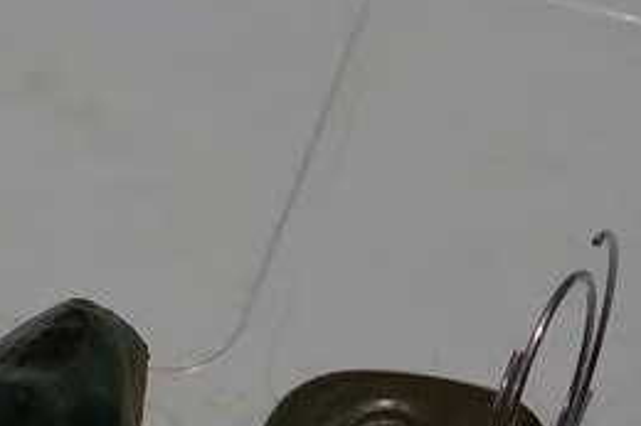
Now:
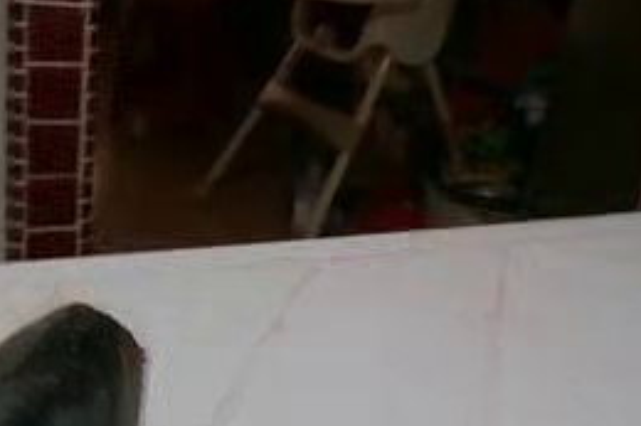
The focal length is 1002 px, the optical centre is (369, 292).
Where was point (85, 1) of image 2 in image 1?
out of view
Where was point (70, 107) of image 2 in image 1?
out of view
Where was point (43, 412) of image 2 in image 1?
on the gripper
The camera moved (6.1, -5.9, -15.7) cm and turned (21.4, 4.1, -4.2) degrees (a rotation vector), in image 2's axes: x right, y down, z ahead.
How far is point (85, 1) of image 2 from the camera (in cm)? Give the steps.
Match in image 1: out of view, so can't triangulate
Depth by eye ≈ 83.1 cm
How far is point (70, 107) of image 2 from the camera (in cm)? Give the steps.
Match in image 1: out of view, so can't triangulate
Depth by eye ≈ 85.9 cm
